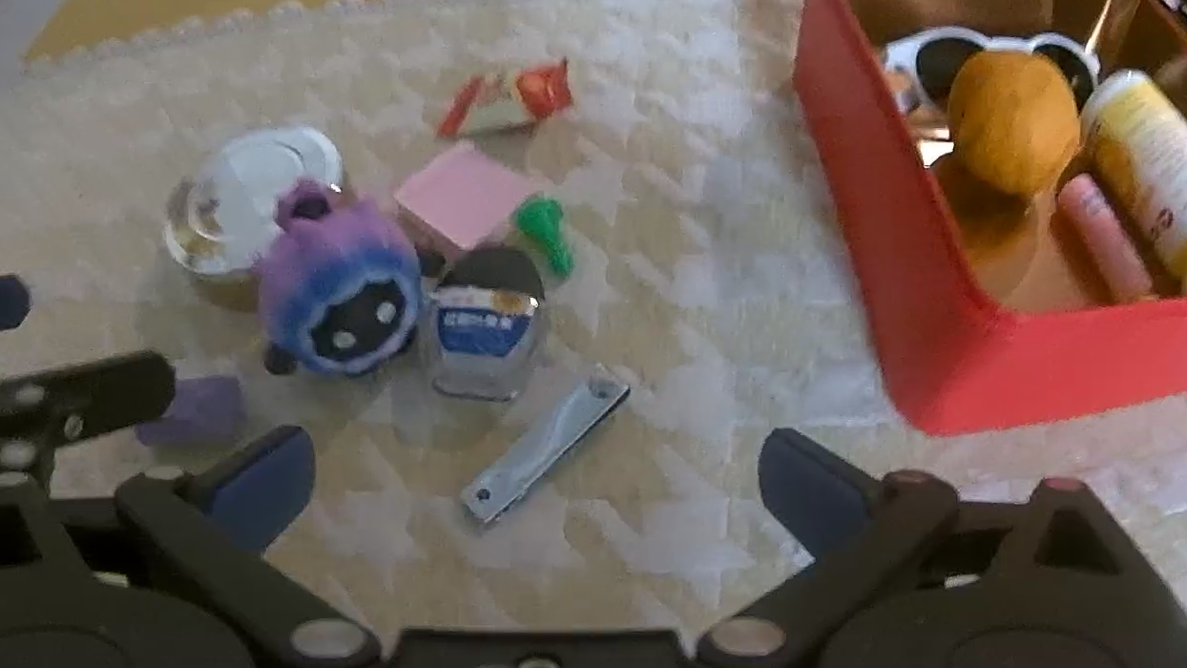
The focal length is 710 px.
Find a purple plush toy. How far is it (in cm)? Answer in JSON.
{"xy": [342, 286], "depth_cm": 19.4}
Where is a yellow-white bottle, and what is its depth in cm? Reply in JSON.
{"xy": [1136, 110], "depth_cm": 19.5}
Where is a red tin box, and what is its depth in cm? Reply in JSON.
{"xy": [967, 365], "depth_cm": 15.7}
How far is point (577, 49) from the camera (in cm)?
31.2
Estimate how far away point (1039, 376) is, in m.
0.157
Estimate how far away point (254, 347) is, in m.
0.235
